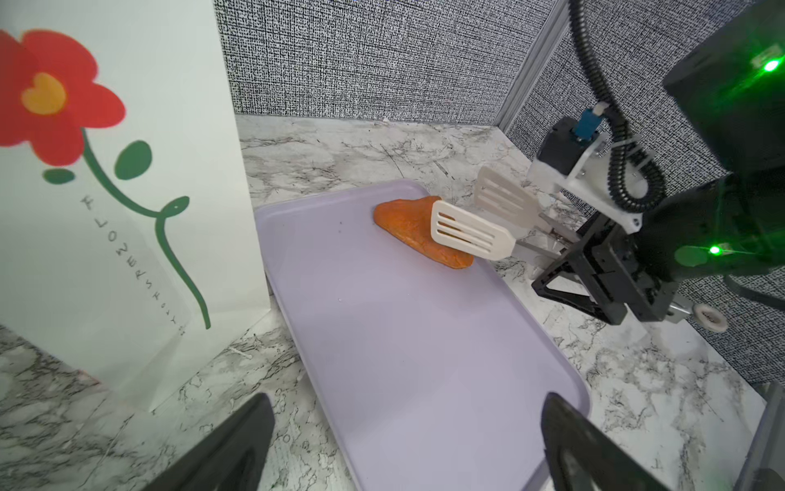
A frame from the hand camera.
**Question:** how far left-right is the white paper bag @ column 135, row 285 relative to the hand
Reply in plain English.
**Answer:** Roughly 13.9 centimetres left for the white paper bag.

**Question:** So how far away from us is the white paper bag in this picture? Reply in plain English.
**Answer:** 14.3 centimetres from the camera.

